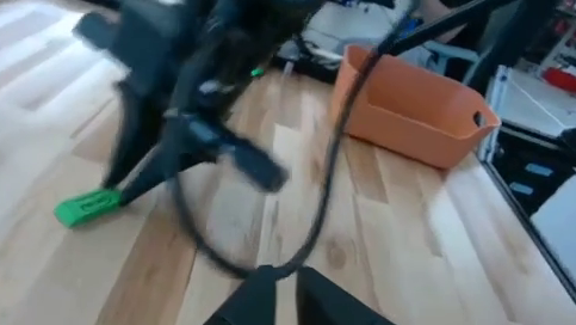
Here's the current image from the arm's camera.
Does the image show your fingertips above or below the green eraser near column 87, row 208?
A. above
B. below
B
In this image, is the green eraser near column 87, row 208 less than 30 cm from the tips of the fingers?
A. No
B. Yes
B
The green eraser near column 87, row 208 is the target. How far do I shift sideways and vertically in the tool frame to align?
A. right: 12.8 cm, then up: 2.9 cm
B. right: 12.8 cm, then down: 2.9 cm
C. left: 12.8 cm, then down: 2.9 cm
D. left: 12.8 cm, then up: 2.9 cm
C
